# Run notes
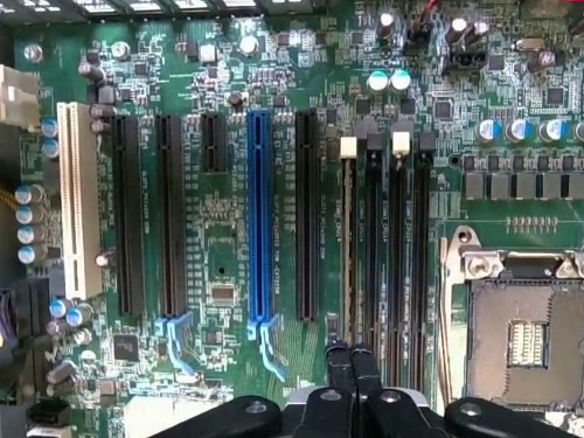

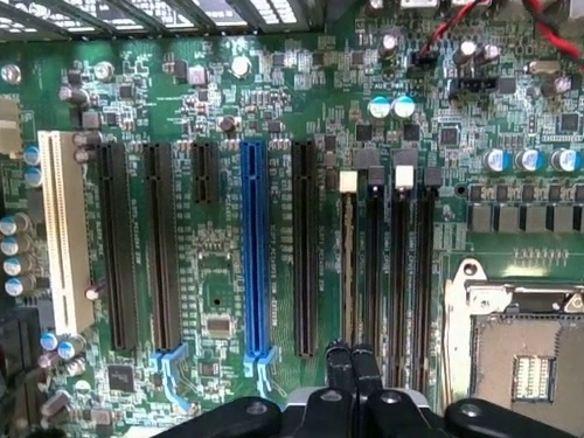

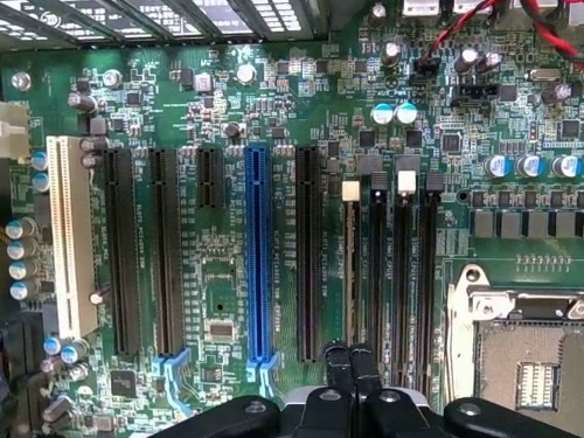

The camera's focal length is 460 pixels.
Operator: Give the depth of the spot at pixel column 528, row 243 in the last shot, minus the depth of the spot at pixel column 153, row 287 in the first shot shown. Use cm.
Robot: -3 centimeters
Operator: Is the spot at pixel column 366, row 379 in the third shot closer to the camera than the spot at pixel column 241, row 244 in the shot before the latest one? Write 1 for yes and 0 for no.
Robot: 1
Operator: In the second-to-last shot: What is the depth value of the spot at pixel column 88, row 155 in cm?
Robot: 19 centimeters
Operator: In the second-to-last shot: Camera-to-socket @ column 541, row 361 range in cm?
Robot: 19 centimeters
